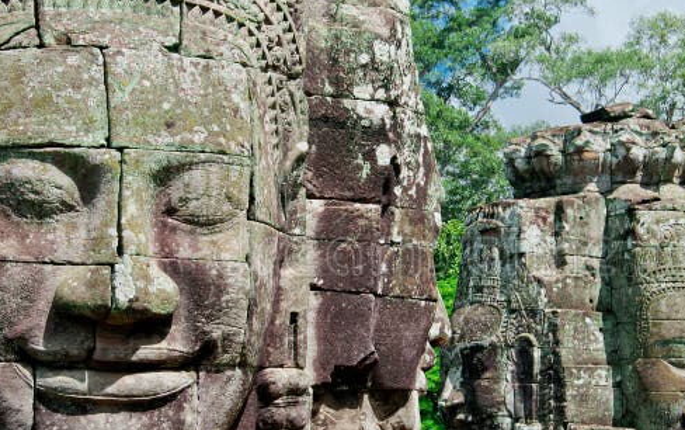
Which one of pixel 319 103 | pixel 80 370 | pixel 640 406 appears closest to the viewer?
pixel 80 370

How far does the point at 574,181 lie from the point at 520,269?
1169 millimetres

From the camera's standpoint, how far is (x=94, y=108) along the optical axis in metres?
5.37

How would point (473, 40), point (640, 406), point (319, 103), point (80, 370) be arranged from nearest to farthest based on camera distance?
point (80, 370) < point (319, 103) < point (640, 406) < point (473, 40)

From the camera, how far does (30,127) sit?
5322 mm

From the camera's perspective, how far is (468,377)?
15.0 metres

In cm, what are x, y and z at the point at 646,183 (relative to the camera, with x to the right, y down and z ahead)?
(299, -31, 1524)

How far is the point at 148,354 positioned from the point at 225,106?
3.05 ft

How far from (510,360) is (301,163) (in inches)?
352

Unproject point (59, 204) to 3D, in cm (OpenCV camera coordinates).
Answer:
(-96, -4, 533)

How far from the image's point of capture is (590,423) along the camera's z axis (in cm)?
1442

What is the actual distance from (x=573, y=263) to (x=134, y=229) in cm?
998

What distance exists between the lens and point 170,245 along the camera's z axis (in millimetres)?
5413

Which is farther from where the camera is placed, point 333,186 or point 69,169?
point 333,186

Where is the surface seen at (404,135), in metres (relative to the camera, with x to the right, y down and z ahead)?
(0.26, -0.34, 6.58)

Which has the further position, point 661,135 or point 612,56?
point 612,56

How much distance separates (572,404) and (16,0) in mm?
9863

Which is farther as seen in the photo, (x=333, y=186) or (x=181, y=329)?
(x=333, y=186)

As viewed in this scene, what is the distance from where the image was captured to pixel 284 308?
238 inches

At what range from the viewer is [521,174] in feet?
51.4

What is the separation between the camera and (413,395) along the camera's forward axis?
6648 mm

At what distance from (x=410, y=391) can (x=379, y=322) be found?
1.16 ft

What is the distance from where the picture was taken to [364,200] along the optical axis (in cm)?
645
